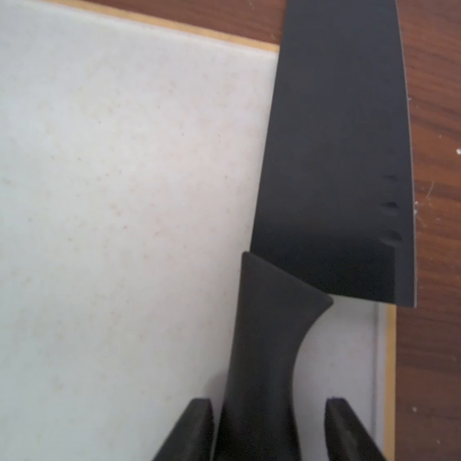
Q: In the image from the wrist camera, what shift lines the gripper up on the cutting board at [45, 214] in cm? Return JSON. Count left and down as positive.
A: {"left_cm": 8.5, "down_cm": -5.0}
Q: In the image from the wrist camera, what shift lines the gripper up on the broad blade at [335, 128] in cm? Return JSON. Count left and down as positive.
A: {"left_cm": -3.5, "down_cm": -7.7}
